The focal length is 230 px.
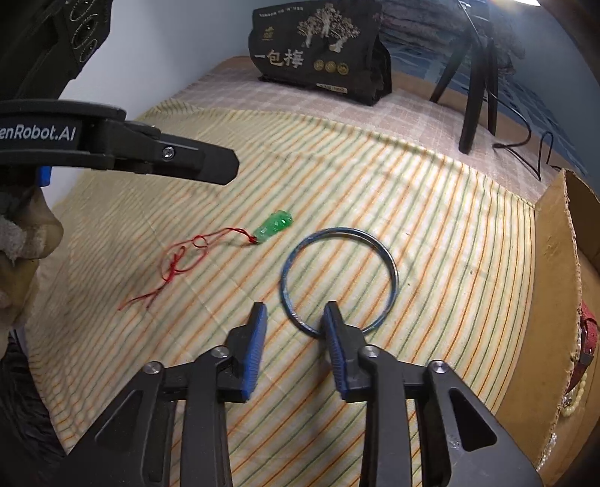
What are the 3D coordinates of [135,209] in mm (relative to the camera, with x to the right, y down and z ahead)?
(-167, -41, 196)

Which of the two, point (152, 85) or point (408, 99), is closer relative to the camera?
point (408, 99)

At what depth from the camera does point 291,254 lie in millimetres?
148

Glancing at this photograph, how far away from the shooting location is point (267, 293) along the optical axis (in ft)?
0.45

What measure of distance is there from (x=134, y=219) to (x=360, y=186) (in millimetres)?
215

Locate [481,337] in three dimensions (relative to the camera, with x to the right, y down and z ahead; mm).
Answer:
(115, 55, 100)

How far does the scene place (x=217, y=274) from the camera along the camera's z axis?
0.488ft

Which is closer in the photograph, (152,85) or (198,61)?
(152,85)

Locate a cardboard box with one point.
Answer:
[555,262]

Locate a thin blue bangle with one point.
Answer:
[394,270]

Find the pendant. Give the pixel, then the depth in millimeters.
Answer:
[274,225], 161 millimeters

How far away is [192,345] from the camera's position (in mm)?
126

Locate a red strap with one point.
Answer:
(587, 337)

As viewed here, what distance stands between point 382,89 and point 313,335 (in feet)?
1.03

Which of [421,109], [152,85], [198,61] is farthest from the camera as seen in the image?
[198,61]

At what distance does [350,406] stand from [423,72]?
2.049ft

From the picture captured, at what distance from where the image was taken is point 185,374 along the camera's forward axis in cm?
6.8

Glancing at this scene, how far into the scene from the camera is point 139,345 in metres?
0.13

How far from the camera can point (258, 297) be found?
0.450 ft

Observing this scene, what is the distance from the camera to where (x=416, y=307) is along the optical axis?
0.12 m

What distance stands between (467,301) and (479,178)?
12.5 centimetres
